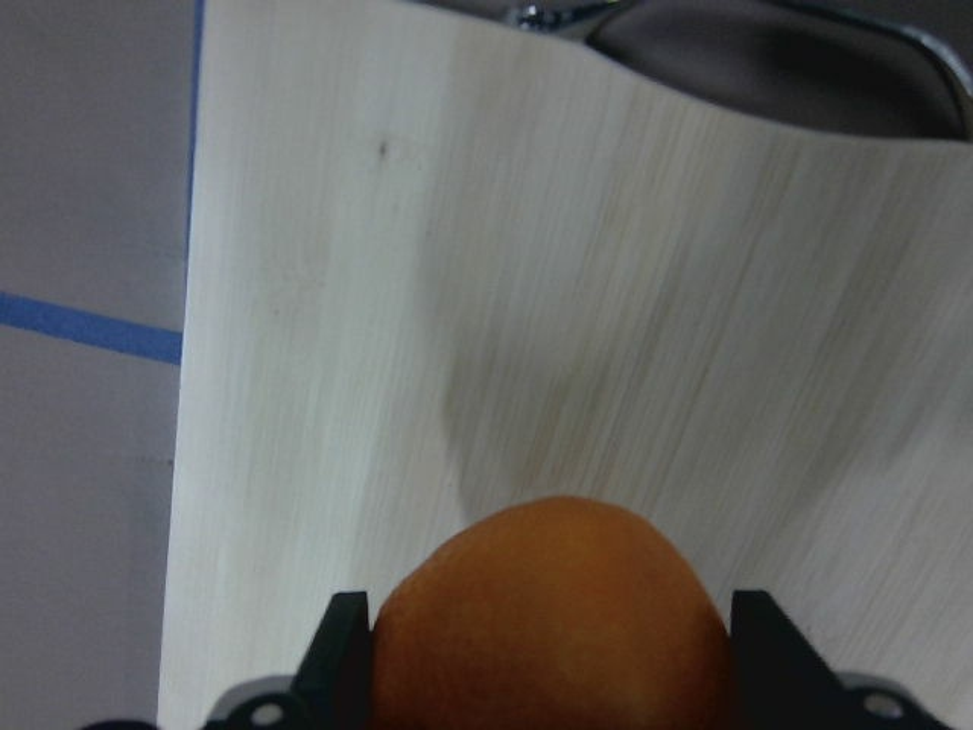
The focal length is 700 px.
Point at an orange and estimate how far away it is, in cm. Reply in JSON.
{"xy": [558, 616], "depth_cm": 14.0}
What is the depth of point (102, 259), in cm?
18.3
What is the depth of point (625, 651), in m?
0.136
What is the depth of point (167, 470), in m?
0.205
